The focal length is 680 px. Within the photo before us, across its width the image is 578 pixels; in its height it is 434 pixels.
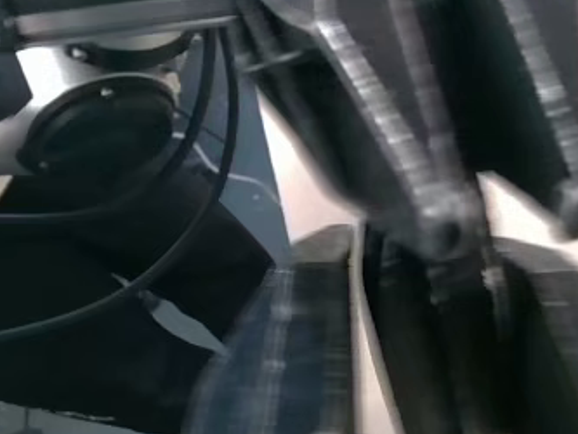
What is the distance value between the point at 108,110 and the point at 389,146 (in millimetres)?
244

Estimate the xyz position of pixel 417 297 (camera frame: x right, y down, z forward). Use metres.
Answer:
(0.015, 0.010, 0.081)

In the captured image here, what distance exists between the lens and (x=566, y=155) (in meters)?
0.063

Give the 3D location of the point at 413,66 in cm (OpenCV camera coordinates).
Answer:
(1.3, -1.5, 6.8)

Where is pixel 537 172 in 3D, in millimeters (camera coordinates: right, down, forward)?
(26, -4, 68)

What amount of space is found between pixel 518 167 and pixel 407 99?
16 mm

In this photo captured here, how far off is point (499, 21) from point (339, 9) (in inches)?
0.67

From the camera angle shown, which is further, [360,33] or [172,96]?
[172,96]

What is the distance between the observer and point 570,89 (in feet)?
0.212

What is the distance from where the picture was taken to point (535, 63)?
6.6cm

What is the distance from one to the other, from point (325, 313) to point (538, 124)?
0.096 ft

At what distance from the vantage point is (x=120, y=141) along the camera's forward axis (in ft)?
1.001

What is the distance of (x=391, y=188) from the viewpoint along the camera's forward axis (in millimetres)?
67

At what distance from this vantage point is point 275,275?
81 millimetres

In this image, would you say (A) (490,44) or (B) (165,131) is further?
(B) (165,131)

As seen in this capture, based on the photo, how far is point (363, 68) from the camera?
0.067 meters

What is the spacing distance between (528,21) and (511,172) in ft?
0.056

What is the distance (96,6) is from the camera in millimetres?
132

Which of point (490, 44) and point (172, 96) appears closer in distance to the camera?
point (490, 44)

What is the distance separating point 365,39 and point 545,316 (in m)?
0.034

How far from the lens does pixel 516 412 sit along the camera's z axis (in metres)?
0.076
